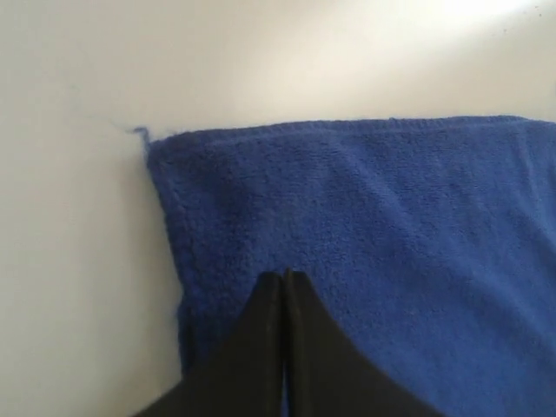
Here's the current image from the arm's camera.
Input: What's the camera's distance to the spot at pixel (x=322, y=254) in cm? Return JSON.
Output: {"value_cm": 15.5}
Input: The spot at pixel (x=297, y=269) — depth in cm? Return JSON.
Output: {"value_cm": 14.8}
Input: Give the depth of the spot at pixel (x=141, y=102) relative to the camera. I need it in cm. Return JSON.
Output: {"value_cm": 14.3}
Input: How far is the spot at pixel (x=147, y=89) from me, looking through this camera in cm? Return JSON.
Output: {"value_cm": 14.5}
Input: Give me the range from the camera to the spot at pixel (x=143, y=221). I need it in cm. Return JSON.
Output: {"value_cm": 13.5}
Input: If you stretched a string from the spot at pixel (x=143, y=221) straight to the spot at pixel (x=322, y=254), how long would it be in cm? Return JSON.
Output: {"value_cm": 6.3}
